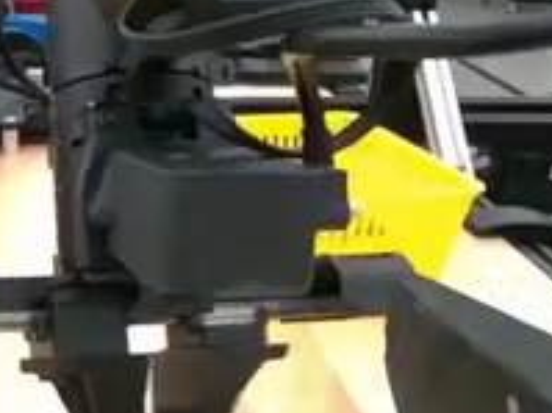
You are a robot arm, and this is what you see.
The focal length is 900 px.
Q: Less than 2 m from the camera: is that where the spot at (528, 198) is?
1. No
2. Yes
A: 2
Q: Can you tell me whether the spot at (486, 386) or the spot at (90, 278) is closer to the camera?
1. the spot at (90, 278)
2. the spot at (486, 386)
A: 2
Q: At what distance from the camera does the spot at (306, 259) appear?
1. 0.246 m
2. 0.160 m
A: 1
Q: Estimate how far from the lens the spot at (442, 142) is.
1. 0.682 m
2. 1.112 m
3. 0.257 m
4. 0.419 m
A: 1
